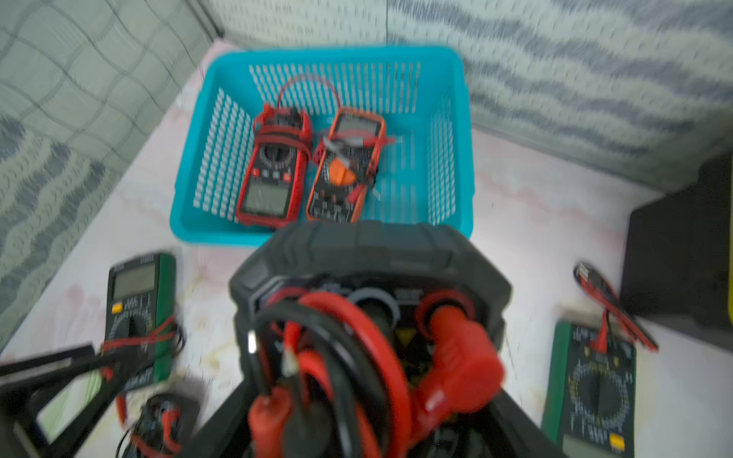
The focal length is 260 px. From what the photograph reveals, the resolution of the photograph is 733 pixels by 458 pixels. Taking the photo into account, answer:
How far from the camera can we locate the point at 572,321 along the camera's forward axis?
336mm

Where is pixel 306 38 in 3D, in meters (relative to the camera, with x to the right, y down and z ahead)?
(-0.103, -0.315, 0.468)

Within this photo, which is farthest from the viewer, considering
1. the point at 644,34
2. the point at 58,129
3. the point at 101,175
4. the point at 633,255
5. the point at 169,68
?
the point at 169,68

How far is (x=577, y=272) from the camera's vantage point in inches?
13.69

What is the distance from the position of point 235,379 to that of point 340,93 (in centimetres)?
41.2

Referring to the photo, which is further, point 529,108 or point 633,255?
point 529,108

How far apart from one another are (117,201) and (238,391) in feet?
1.783

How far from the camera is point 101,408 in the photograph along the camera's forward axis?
0.179 meters

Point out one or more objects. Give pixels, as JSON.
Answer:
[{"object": "black multimeter", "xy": [368, 270]}]

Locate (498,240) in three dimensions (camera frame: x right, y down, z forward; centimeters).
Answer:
(19.6, 2.2, 37.1)

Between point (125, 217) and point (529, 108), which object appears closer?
point (529, 108)

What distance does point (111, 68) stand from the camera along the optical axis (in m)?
0.426

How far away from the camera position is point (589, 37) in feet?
0.935

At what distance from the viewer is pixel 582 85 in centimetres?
33.1

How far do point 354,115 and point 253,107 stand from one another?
17.2 centimetres

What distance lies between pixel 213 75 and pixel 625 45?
0.500 m

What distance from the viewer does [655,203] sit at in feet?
1.070

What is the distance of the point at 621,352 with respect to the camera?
0.986ft
